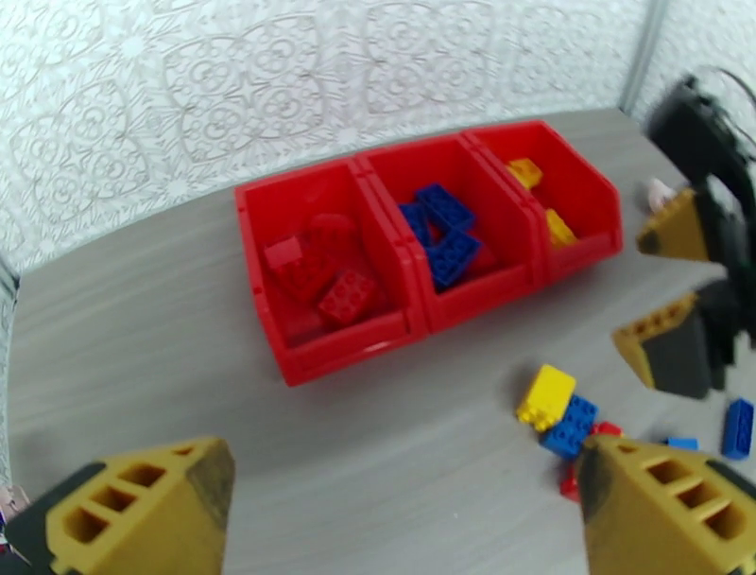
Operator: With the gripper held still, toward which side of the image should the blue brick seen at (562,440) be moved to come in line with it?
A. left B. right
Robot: A
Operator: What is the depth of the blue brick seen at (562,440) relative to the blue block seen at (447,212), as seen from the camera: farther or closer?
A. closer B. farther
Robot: A
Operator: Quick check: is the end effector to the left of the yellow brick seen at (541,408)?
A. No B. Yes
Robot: B
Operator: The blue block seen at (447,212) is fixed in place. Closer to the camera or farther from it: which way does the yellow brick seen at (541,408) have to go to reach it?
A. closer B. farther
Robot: B
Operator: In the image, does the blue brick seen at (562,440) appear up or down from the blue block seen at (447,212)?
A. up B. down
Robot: B
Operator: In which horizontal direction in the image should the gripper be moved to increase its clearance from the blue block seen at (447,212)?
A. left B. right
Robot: A
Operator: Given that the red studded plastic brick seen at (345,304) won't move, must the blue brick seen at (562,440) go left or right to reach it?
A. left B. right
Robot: A
